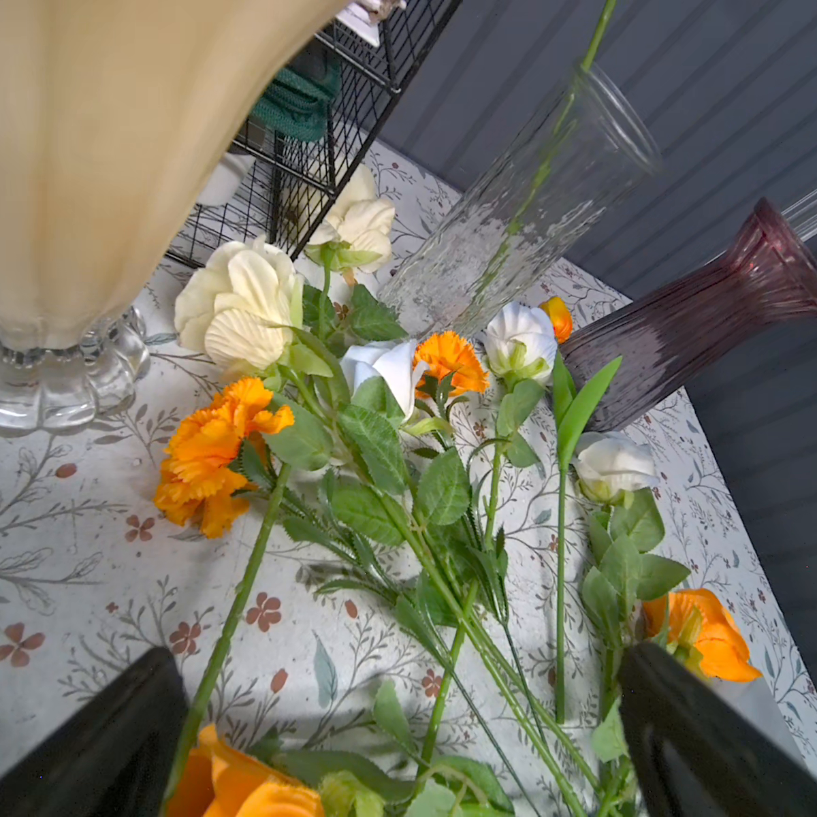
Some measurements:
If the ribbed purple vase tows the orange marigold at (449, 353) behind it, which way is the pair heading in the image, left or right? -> right
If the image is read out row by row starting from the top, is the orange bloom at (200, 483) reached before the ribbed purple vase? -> no
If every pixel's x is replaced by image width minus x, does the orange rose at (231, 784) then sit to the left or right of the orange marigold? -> right
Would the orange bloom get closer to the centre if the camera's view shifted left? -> yes
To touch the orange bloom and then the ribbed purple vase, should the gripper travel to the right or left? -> right
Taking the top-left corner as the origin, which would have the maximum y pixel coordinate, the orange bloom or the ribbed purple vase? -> the orange bloom
